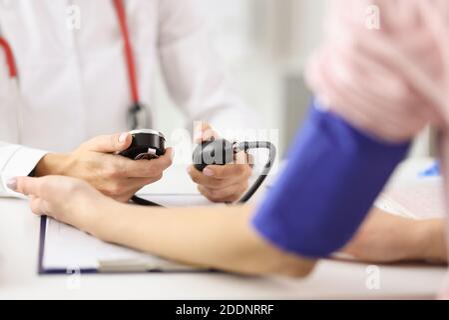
Along the camera's viewing axis, the blue blood pressure cuff is 996 millimeters out.
